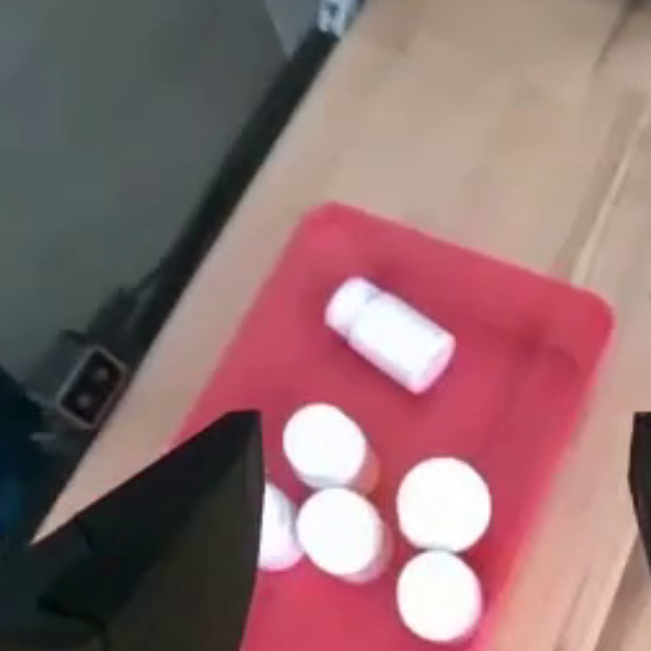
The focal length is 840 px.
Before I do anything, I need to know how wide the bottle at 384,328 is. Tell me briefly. Approximately 1.5 inches.
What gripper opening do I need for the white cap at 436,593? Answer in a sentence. I'd estimate 1.5 inches.
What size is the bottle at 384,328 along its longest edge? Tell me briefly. Looks like 3.1 inches.
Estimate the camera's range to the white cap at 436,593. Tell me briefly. Depth: 15.1 inches.
